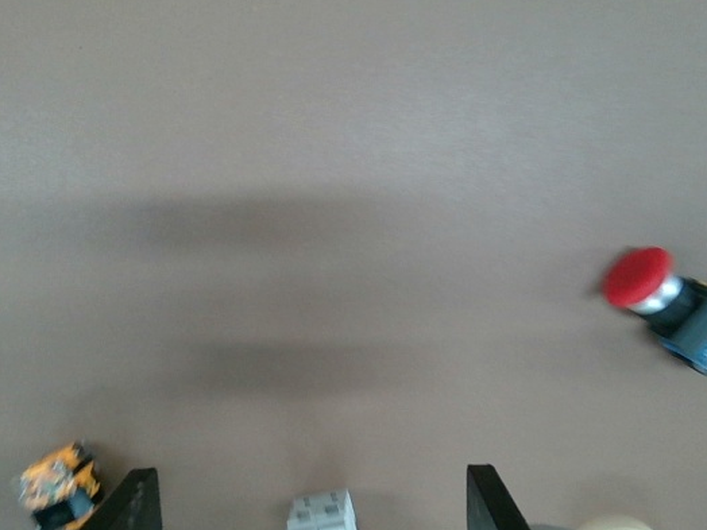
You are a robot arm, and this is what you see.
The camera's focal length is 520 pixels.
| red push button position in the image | 682,313 |
